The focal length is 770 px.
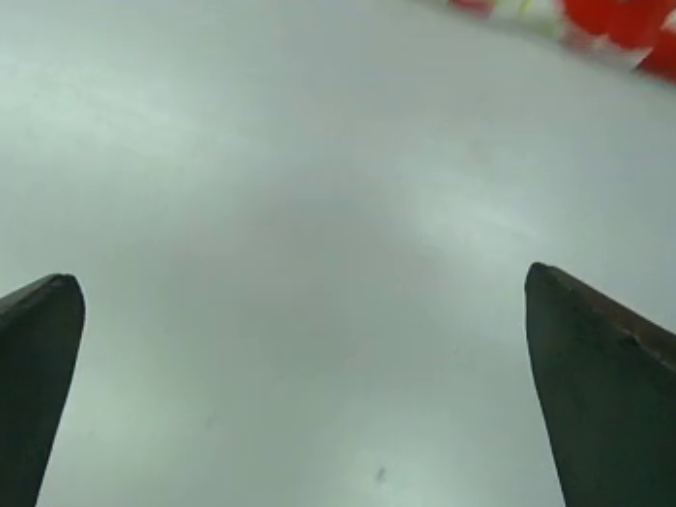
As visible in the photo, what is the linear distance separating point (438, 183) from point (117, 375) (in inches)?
7.59

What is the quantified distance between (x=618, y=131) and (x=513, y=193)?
6.2 centimetres

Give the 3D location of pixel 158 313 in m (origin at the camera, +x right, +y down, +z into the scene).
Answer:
(-0.093, 0.031, 0.401)

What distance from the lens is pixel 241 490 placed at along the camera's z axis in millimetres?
400

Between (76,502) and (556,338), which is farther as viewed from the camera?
(76,502)

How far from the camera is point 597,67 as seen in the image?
1.260 feet

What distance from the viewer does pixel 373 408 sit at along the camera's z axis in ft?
1.297

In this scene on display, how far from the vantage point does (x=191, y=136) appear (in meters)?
0.398

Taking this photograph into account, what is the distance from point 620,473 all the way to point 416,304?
28.8 centimetres

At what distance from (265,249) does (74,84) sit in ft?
0.444

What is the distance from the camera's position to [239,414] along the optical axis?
39.9 centimetres

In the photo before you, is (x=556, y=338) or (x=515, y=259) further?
(x=515, y=259)

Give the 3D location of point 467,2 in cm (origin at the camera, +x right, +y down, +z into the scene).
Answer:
(6.7, -12.9, 38.7)

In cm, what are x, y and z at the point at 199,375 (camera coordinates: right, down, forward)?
(-7.1, 6.2, 40.0)

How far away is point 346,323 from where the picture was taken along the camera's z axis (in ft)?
1.297

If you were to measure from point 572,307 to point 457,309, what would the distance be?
0.271 meters

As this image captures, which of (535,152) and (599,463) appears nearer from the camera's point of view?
(599,463)

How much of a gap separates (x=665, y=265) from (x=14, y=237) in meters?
0.336

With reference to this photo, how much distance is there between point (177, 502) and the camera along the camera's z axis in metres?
0.401

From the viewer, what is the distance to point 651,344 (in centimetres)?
10.3

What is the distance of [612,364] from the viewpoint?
0.347 ft
